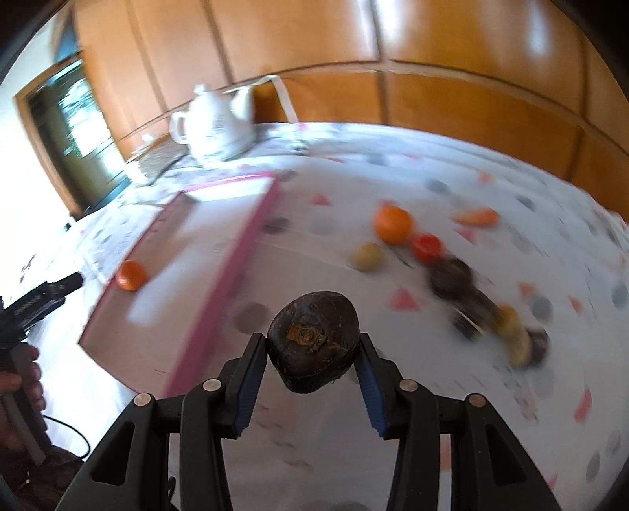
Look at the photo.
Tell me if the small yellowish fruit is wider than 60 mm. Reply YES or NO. NO
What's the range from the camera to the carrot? 226 mm
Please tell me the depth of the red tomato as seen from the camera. 202 mm
